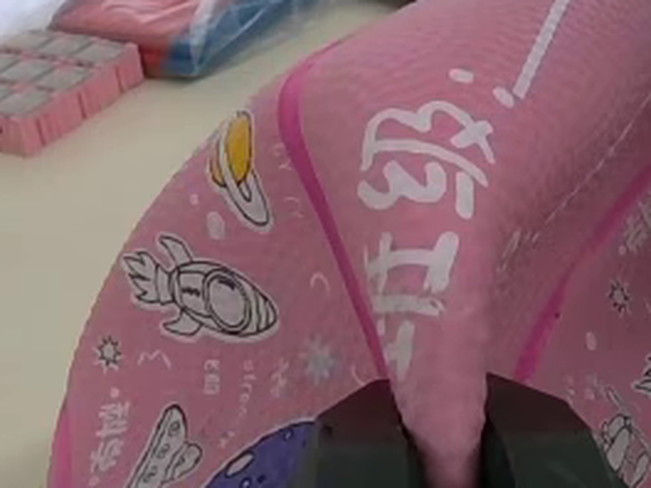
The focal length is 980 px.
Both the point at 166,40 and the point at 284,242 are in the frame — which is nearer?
the point at 284,242

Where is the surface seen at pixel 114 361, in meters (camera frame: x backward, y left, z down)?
(-0.135, 0.029, 0.017)

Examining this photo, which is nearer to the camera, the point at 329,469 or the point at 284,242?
the point at 329,469

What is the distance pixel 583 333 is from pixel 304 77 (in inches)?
2.05

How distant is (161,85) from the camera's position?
1.714 ft

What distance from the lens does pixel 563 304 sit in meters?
0.13

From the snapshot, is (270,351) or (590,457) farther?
(270,351)

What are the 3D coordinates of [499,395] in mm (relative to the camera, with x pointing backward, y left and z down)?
(-84, -15, 13)

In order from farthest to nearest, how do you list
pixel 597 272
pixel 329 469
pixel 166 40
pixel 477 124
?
pixel 166 40 > pixel 597 272 > pixel 477 124 > pixel 329 469

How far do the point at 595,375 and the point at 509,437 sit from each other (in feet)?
0.21

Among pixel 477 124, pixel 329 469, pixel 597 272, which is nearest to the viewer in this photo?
pixel 329 469

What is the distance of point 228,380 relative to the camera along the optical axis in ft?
0.40

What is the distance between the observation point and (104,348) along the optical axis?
0.14 meters

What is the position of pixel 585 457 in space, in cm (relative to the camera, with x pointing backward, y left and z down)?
(-7.4, -2.0, 1.7)

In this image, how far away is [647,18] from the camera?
129mm

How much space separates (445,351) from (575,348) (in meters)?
0.06

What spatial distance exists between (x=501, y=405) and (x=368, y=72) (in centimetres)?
4.6

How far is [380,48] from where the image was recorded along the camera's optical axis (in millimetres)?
116

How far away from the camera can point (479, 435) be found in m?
0.08

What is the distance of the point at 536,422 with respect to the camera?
79 millimetres

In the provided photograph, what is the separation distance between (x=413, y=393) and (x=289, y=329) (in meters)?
0.04

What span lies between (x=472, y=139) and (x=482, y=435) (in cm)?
3.6

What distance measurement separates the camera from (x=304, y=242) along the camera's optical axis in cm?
11.6
